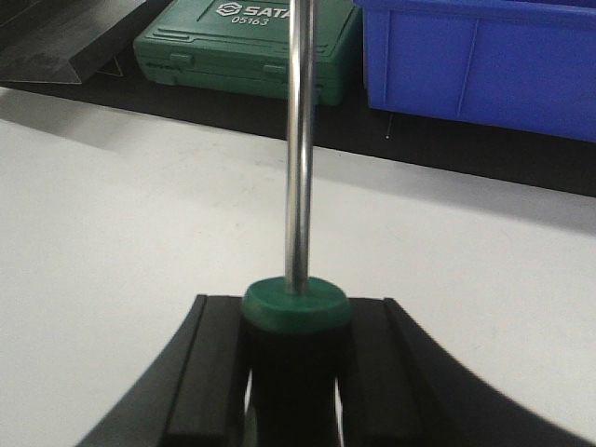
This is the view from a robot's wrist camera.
which nearer pixel (579, 48) or pixel (577, 189) = pixel (579, 48)
pixel (384, 184) camera depth (m) = 0.634
pixel (324, 399) camera range (m) = 0.104
pixel (384, 184) → pixel (24, 68) length (m) = 0.628
pixel (237, 174) depth value (m) = 0.674
more distant of pixel (196, 403) / pixel (24, 68) = pixel (24, 68)
